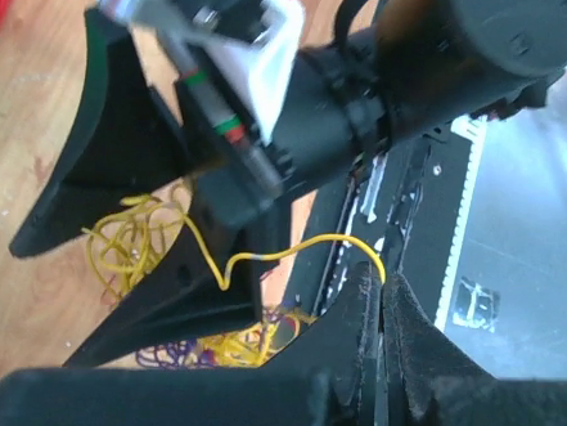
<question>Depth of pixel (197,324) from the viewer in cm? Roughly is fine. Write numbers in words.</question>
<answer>twenty-five centimetres</answer>
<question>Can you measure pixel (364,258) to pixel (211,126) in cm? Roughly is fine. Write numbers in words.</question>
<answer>thirty-five centimetres</answer>
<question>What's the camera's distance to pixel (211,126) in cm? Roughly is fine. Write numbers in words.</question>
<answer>nineteen centimetres</answer>
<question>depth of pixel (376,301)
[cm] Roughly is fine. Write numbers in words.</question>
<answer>eleven centimetres</answer>
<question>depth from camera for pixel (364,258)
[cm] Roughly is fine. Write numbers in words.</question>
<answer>fifty-one centimetres</answer>
